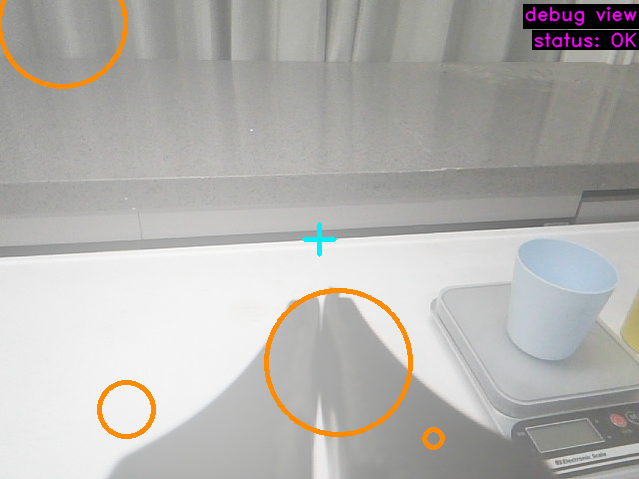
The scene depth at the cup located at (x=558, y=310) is 383 millimeters.
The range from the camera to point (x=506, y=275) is 584 millimeters.
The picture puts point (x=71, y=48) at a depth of 1045 millimeters.
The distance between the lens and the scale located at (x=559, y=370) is 407 millimeters.
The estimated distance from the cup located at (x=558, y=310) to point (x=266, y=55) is 935 millimeters.
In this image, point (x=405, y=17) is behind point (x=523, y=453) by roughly 1109 millimeters.
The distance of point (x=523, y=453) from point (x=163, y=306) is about 493 millimeters.
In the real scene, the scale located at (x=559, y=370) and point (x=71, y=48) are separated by 1080 millimeters, point to point.
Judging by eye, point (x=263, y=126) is 726 millimeters from the camera.
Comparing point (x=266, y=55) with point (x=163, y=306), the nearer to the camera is point (x=163, y=306).
